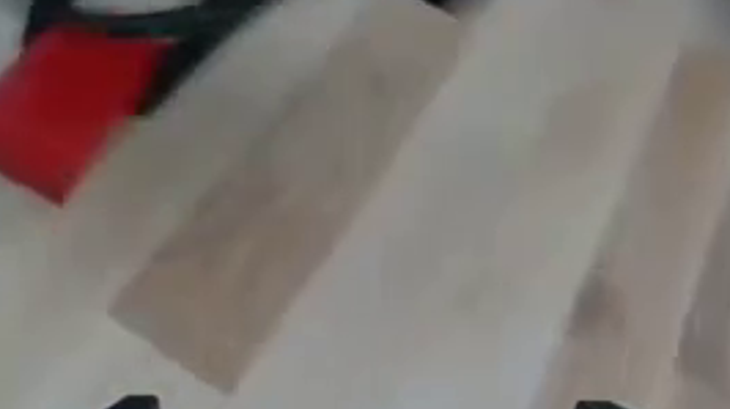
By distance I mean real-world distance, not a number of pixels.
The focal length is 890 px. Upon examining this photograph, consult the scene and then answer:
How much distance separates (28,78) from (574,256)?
0.695ft

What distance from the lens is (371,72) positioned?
1.206 ft

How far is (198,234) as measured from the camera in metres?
0.295

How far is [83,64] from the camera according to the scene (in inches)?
10.24

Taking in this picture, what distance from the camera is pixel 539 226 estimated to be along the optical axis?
1.166 ft

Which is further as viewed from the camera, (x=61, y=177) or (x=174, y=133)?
(x=174, y=133)

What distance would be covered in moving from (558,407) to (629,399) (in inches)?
1.22

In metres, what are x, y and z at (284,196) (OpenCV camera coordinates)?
(-0.029, -0.003, 0.317)

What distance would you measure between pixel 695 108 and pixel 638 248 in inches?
3.93

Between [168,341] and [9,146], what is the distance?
0.075 metres

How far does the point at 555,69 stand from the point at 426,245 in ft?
0.418

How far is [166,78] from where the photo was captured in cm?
27.0

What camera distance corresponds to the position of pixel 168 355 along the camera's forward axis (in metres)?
0.266

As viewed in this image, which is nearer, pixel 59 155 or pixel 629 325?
pixel 59 155

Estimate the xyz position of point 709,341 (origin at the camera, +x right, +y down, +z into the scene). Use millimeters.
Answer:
(133, 54, 354)

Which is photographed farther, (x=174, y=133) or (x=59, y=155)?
(x=174, y=133)

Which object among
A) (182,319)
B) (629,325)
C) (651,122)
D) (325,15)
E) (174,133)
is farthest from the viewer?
(651,122)

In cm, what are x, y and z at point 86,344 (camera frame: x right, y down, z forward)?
(-8.4, 4.2, 25.8)

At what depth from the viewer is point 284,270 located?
30.0cm

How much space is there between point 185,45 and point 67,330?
0.303ft

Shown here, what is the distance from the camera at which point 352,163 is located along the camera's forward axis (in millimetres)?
338

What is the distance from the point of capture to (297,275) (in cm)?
30.0

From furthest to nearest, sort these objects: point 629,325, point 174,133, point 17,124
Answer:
point 629,325, point 174,133, point 17,124
